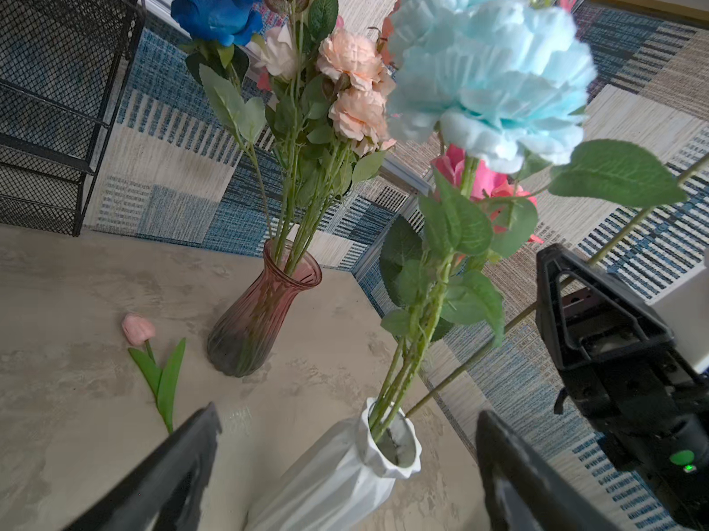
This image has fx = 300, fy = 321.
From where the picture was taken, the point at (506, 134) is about 11 centimetres away.
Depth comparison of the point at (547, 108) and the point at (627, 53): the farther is the point at (627, 53).
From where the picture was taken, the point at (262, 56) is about 34 centimetres away.
